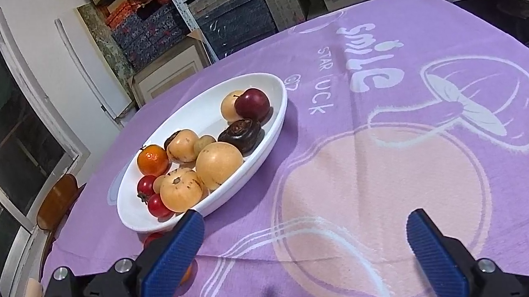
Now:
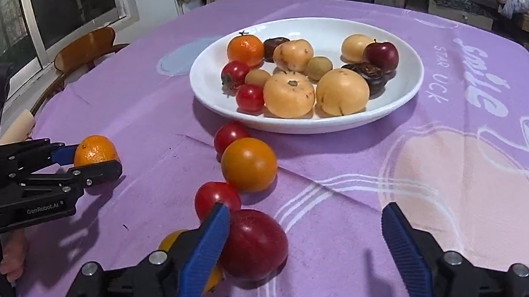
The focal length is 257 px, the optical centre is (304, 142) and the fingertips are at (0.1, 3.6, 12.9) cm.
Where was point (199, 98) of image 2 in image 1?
[125, 224]
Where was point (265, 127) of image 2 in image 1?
[172, 227]
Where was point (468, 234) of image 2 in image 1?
[374, 243]
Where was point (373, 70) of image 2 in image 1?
[242, 125]
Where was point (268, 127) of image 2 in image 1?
[173, 226]
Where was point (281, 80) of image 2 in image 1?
[167, 183]
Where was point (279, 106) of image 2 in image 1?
[174, 205]
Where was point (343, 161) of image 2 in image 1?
[238, 227]
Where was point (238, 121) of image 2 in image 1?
[153, 232]
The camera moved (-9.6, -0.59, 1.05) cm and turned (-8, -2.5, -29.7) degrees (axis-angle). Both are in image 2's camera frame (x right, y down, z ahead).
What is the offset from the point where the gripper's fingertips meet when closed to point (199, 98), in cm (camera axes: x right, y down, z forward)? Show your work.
Match in image 1: (125, 224)
Lens distortion: too large to triangulate
Estimated depth ≈ 21.0 cm
Right of the camera ≈ -9.2 cm
Down from the camera ≈ -3.8 cm
Offset = (right, down, depth) − fingertips = (-9.2, -3.8, 21.0) − (0.1, 3.6, 12.9) = (-9.3, -7.4, 8.1) cm
Between the fingers? no
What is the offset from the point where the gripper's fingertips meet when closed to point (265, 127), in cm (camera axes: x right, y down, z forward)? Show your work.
Match in image 1: (172, 227)
Lens distortion: too large to triangulate
Estimated depth ≈ 19.2 cm
Right of the camera = (x − centre x) × depth / focal length = (265 − 304) × 19.2 / 257 = -2.9 cm
Down from the camera = (y − centre y) × depth / focal length = (127 − 142) × 19.2 / 257 = -1.1 cm
Offset = (right, down, depth) − fingertips = (-2.9, -1.1, 19.2) − (0.1, 3.6, 12.9) = (-3.0, -4.7, 6.3) cm
Between the fingers? no
